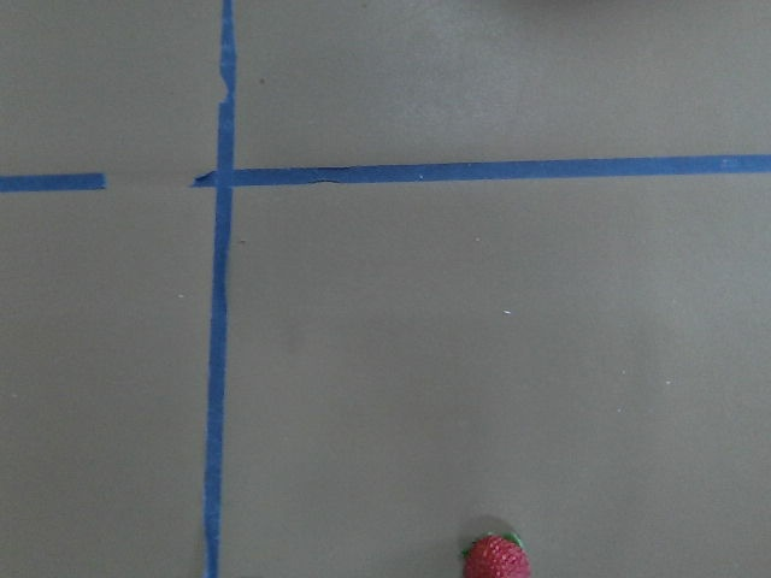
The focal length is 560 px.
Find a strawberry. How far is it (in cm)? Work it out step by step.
Pixel: (494, 556)
Opposite edges: (464, 555), (525, 555)
Apparent size = 525 - 464 = 61 px
Physical size: about 3.0 cm
Depth = focal length * physical size / apparent size = 560 * 3.0 / 61 = 27.5 cm
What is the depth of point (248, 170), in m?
0.320
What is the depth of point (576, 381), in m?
0.299
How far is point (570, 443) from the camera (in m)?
0.297
